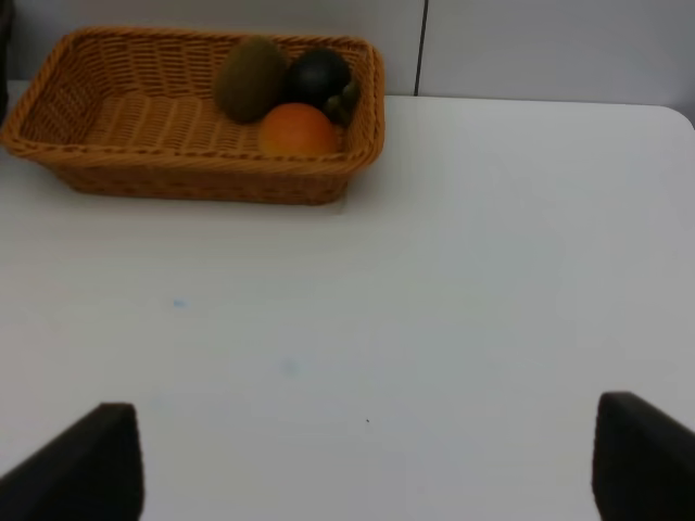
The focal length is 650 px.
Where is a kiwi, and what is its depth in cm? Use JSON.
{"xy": [247, 89], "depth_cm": 65.6}
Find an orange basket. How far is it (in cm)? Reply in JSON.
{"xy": [116, 113], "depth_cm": 70.2}
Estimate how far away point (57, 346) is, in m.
0.496
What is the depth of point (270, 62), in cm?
65.9
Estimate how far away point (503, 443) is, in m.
0.446
